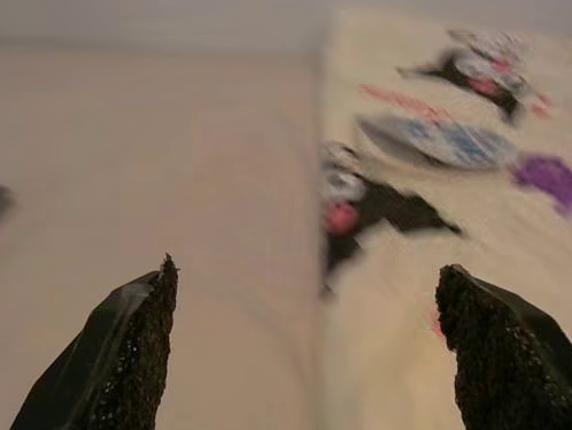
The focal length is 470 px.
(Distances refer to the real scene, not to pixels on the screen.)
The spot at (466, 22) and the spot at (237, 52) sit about 43.0 cm from each other.
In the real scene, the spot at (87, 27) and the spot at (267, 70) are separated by 34.8 cm, point to point.
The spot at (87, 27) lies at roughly 87.0 cm from the camera.
